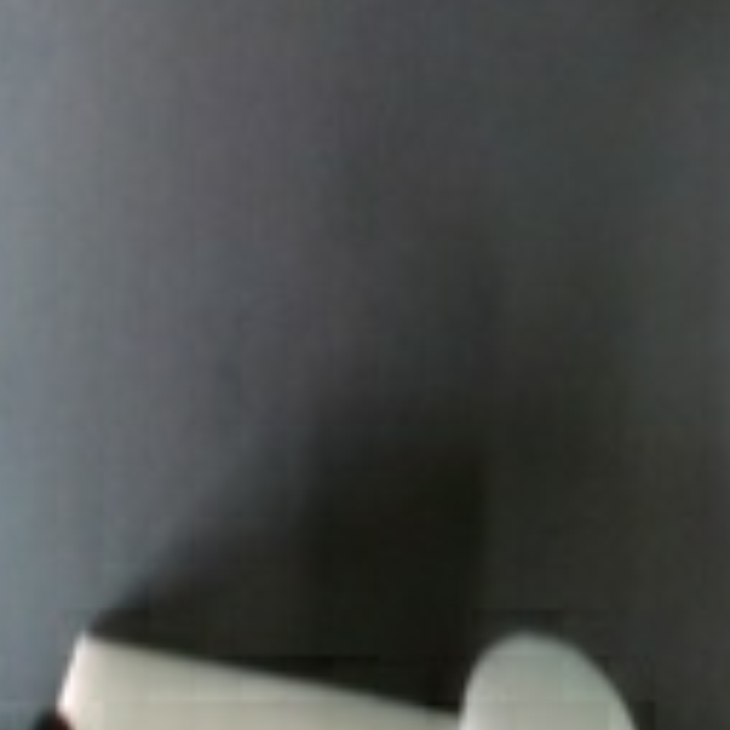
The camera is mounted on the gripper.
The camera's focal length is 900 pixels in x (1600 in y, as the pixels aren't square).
1. The spot at 296,129 — depth? Round it.
Roughly 11 cm
2. What's the camera depth reading for the spot at 594,560? Round it.
Roughly 12 cm
3. What is the Euclidean distance between the spot at 94,192 and the spot at 227,514? Round it.
Roughly 3 cm
4. What is the depth value of the spot at 175,537? Round it.
Roughly 13 cm
5. Could you estimate how far the spot at 94,192 is from the camera? Round it.
Roughly 12 cm
6. At what distance from the camera does the spot at 491,416 appear? Round it.
Roughly 12 cm
